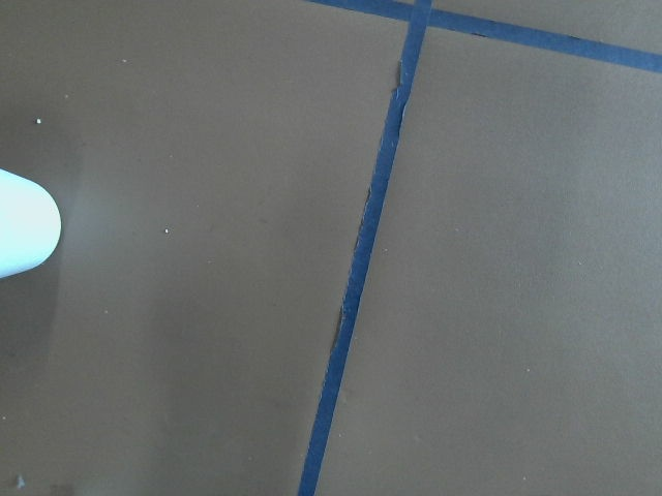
So how far away from us is the spot at (127, 333) in this picture? 30 cm
At what distance from the camera does the spot at (166, 442) appear? 30 cm
So how far away from us is the spot at (456, 367) in this picture? 28 cm
Could you estimate how far the spot at (30, 193) is from the camera? 27 cm
Give me the depth of the spot at (18, 117). 30 cm
